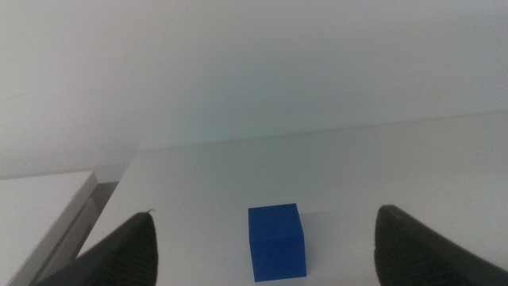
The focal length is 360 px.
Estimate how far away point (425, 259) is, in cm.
8.7
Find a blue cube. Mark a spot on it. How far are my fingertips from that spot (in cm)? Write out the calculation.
Where the fingertips would meet: pixel (269, 231), depth ≈ 11.9 cm
Blue cube: pixel (275, 241), depth ≈ 31.9 cm
Ahead = object depth - fingertip depth = 31.9 - 11.9 = 20.0 cm
Right of the fingertips ≈ 1.2 cm
Down from the fingertips ≈ 5.7 cm
Straight-line distance = sqrt(ahead^2 + right^2 + down^2) = sqrt(20.0^2 + 1.2^2 + 5.7^2) = 20.8 cm
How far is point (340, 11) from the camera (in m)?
0.56
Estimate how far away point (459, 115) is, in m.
0.64
